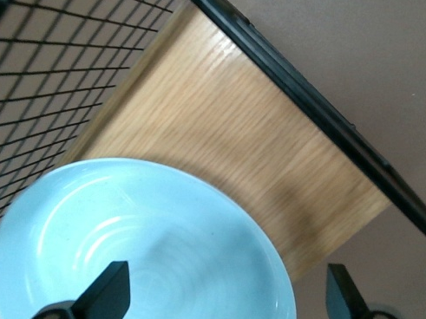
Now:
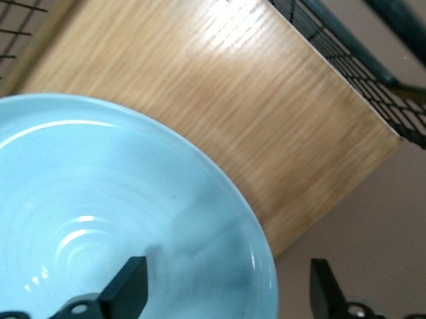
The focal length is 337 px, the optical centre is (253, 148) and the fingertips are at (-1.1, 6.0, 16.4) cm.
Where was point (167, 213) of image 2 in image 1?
[206, 247]
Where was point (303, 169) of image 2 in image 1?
[318, 214]
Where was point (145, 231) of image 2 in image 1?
[189, 261]
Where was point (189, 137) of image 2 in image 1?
[224, 187]
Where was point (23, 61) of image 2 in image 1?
[95, 124]
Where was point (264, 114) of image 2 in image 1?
[286, 170]
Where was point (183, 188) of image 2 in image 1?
[219, 227]
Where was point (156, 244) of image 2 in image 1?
[198, 272]
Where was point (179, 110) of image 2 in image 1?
[217, 165]
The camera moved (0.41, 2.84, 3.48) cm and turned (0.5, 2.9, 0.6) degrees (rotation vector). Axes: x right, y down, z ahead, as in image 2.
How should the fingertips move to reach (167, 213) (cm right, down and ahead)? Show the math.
In image 1: (206, 247)
Lens distortion: small
Without the rotation = (206, 247) rotated by (-0.5, -2.9, -0.6) degrees = (189, 252)
Shift in y = 252 - 213 = 39 px
Pixels from centre = 252 - 148 = 104 px
Depth = (focal length · move down - pixels from centre · move ahead) / shift = (337 · 2.84 - 104 · 3.48) / 39 = (957.08 - 361.92) / 39 = 595.16 / 39 = 15.3 cm
Right of the camera = (x - centre x) · depth / focal length = (167 - 253) · 15.3 / 337 = -3.9 cm
Down from the camera = (y - centre y) · depth / focal length = (213 - 148) · 15.3 / 337 = 3.0 cm
Offset = (right, down, depth) - fingertips = (-3.9, 3.0, 15.3) - (-1.1, 6.0, 16.4) = (-2.8, -3.0, -1.1) cm
Between the fingers? no
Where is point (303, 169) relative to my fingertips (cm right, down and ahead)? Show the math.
In image 1: (318, 214)
Lens distortion: small
Without the rotation = (318, 214) rotated by (-0.5, -2.9, -0.6) degrees = (301, 216)
Shift in y = 216 - 169 = 47 px
Pixels from centre = 216 - 148 = 68 px
Depth = (focal length · move down - pixels from centre · move ahead) / shift = (337 · 2.84 - 68 · 3.48) / 47 = (957.08 - 236.64) / 47 = 720.44 / 47 = 15.3 cm
Right of the camera = (x - centre x) · depth / focal length = (303 - 253) · 15.3 / 337 = 2.3 cm
Down from the camera = (y - centre y) · depth / focal length = (169 - 148) · 15.3 / 337 = 1.0 cm
Offset = (right, down, depth) - fingertips = (2.3, 1.0, 15.3) - (-1.1, 6.0, 16.4) = (3.4, -5.0, -1.1) cm
Between the fingers? no
